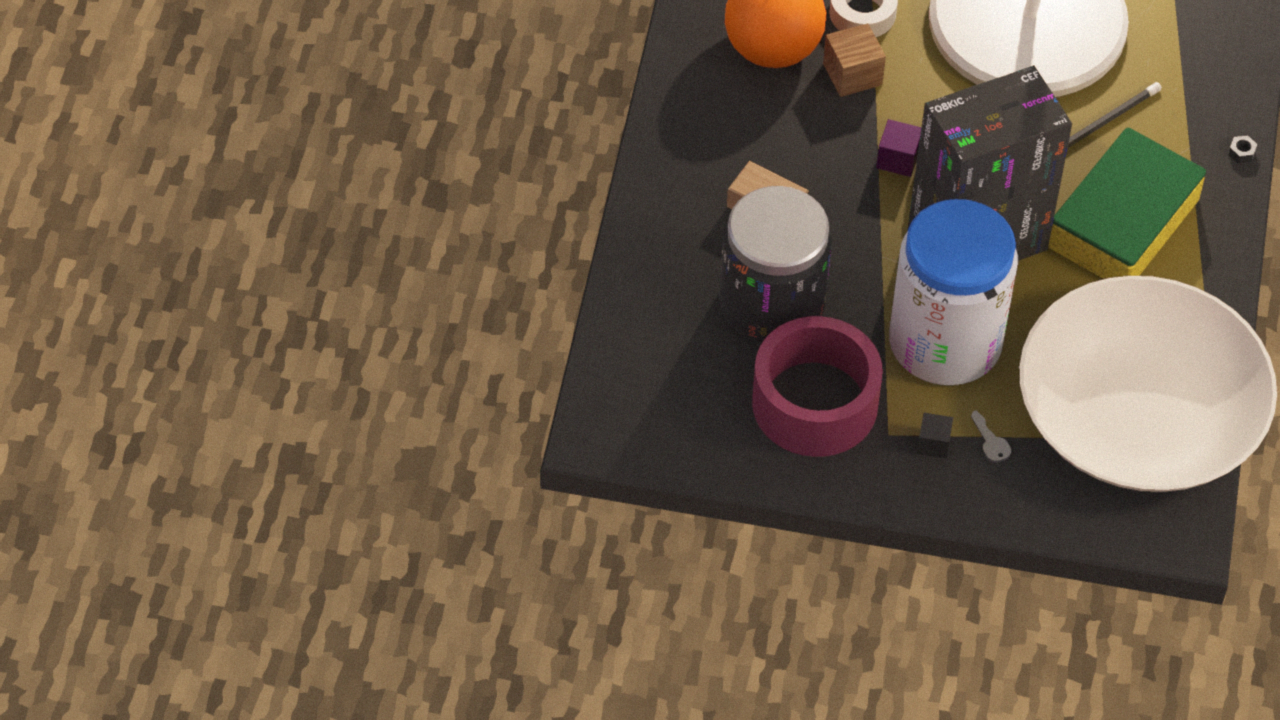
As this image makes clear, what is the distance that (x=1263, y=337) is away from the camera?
3635 mm

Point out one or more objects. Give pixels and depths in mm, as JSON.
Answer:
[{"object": "box", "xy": [996, 153], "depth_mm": 2561}]

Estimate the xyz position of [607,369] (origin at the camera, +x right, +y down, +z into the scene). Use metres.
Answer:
(-0.025, 0.007, 2.638)

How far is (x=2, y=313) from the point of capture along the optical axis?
3626 mm

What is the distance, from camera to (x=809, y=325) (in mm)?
2605

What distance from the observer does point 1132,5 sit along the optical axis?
112.21 inches

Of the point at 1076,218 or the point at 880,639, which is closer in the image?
the point at 1076,218

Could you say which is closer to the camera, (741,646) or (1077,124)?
(1077,124)

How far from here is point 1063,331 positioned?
263.5cm

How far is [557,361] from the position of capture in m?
3.603

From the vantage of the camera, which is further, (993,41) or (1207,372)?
(993,41)

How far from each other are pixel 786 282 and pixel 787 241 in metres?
0.031

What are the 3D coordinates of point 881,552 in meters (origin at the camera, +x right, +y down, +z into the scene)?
(0.245, 0.195, 3.479)

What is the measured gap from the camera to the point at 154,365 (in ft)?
11.785

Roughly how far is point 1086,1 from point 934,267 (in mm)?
402

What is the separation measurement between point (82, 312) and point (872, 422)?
1.282 meters

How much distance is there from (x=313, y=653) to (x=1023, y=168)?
110.5cm

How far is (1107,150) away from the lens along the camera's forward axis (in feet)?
8.912
